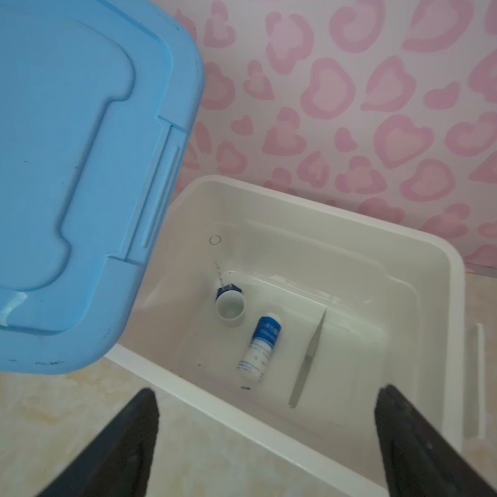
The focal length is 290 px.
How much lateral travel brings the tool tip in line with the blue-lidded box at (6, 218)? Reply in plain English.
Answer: 14.3 cm to the left, more or less.
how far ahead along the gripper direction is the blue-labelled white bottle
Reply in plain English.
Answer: 21.0 cm more.
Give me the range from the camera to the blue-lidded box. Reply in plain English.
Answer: About 16.4 cm.
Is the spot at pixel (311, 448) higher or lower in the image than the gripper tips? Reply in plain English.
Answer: In the image, the spot at pixel (311, 448) appears lower than the gripper tips.
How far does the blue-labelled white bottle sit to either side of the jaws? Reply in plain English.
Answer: Close to 0.6 cm to the left.
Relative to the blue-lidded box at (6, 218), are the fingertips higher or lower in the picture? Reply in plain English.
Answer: In the picture, the fingertips appear lower than the blue-lidded box at (6, 218).
